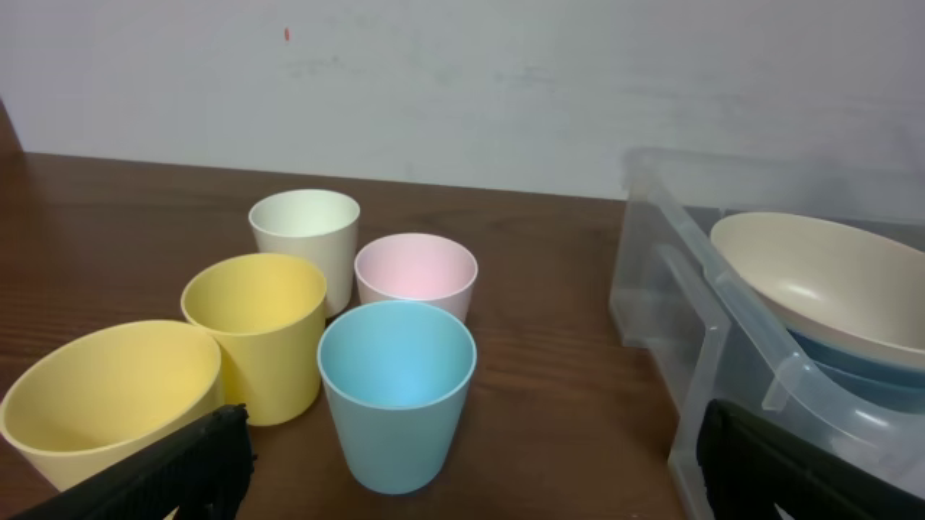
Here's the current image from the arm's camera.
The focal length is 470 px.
Prompt: Turn this photo upside down. Is the yellow cup at (x=252, y=298) then to the right or left of the gripper?
Response: Right

Prompt: Would the test x > width / 2 evaluate to true for the yellow cup at (x=252, y=298)?
Response: No

Prompt: Viewing this photo on a small screen that starts at the top and scrolls down, which of the blue cup at (x=396, y=348) or the pink cup at (x=412, y=266) comes into view last?
Response: The blue cup

